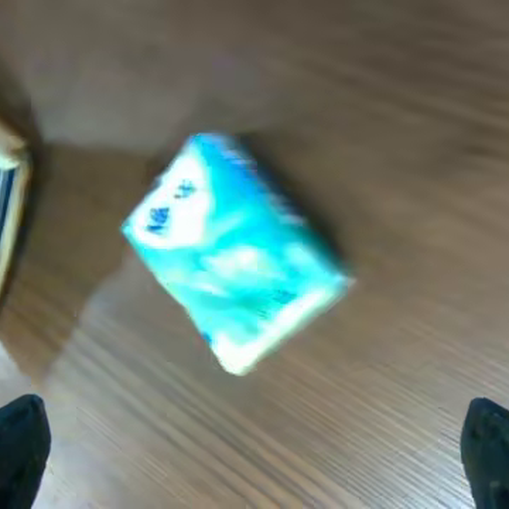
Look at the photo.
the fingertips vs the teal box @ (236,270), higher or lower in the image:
lower
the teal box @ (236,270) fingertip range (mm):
80
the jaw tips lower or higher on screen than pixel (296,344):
lower
